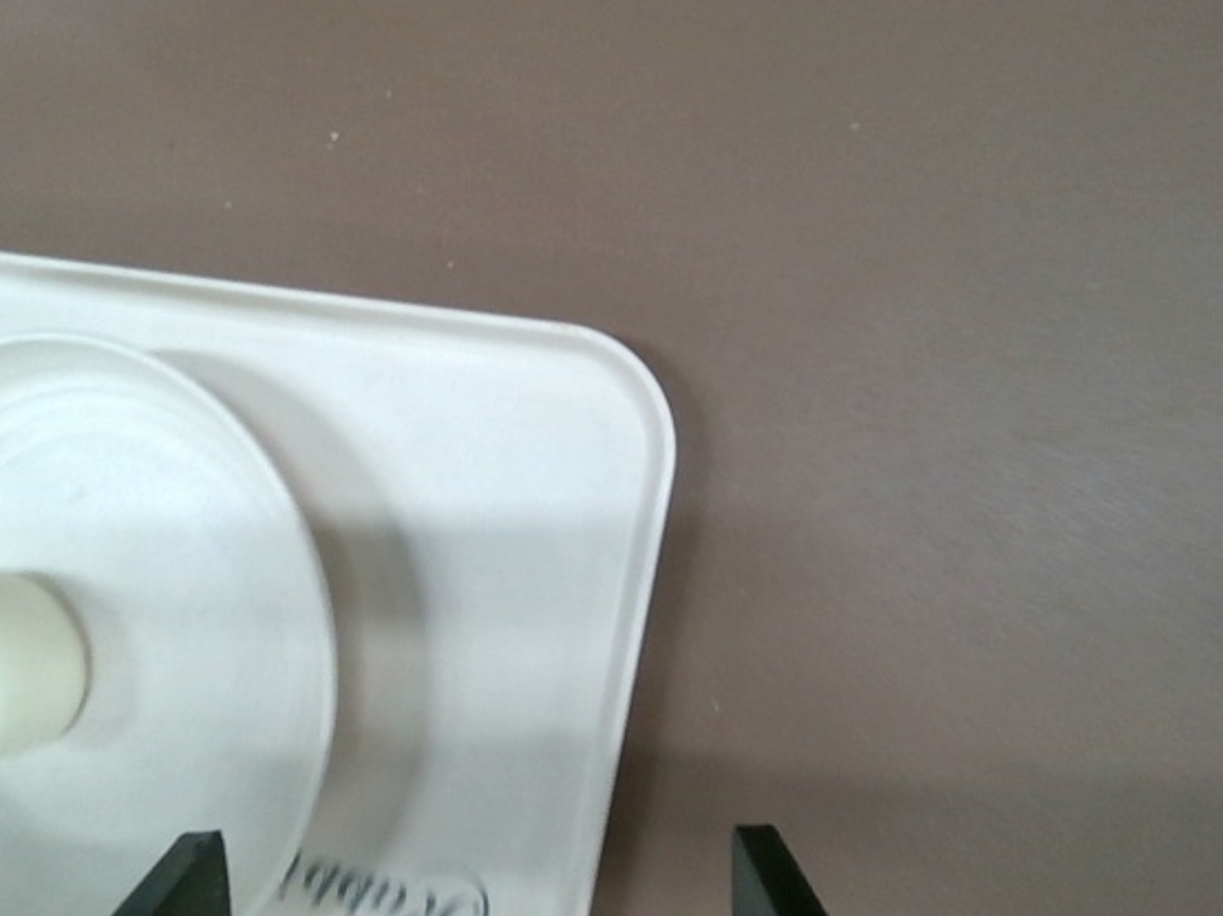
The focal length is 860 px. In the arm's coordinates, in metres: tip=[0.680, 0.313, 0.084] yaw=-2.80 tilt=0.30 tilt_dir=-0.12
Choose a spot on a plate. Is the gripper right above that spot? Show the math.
Plate: at (115, 506)
Going straight down, the gripper lands at: (568, 753)
Offset right in the picture ≈ -0.147 m
Offset up in the picture ≈ 0.073 m
Picture right, in the arm's axes = (cos(yaw), sin(yaw)) = (cos(-2.80), sin(-2.80)) = (-0.942, -0.335)
Picture up, in the arm's axes = (-sin(yaw), cos(yaw)) = (0.335, -0.942)
Move = offset right × picture right + offset up × picture up = -0.147 × (-0.942, -0.335) + 0.073 × (0.335, -0.942) = (0.163, -0.020) m
New position = tip + move = (0.680, 0.313) + (0.163, -0.020) = (0.843, 0.293) m
Length of the move = √(0.163² + (-0.020)²) = 0.164 m
Lined up (within 0.02 m)? 0.164 ≥ 0.02, so no
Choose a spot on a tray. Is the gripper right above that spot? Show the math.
Tray: at (486, 574)
Going straight down, the gripper lands at: (568, 753)
Offset right in the picture ≈ -0.023 m
Offset up in the picture ≈ 0.049 m
Picture right, in the arm's axes = (cos(yaw), sin(yaw)) = (cos(-2.80), sin(-2.80)) = (-0.942, -0.335)
Picture up, in the arm's axes = (-sin(yaw), cos(yaw)) = (0.335, -0.942)
Move = offset right × picture right + offset up × picture up = -0.023 × (-0.942, -0.335) + 0.049 × (0.335, -0.942) = (0.038, -0.038) m
New position = tip + move = (0.680, 0.313) + (0.038, -0.038) = (0.718, 0.275) m
Length of the move = √(0.038² + (-0.038)²) = 0.054 m
Lined up (within 0.02 m)? 0.054 ≥ 0.02, so no
